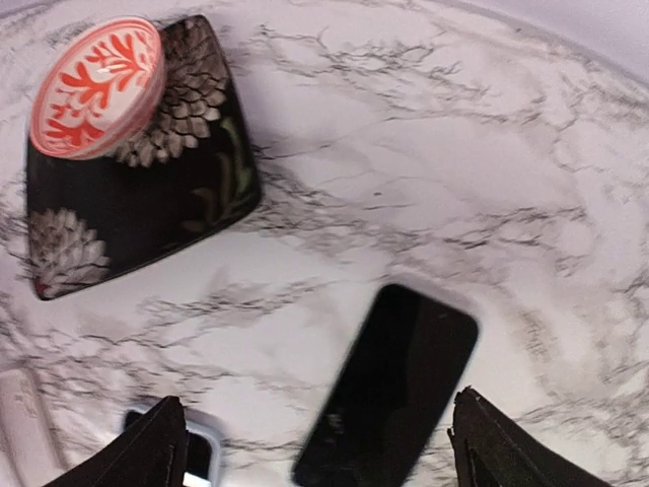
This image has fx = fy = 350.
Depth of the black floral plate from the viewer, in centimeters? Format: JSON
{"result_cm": 22.4}
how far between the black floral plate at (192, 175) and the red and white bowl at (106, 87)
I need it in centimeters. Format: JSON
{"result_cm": 11.5}
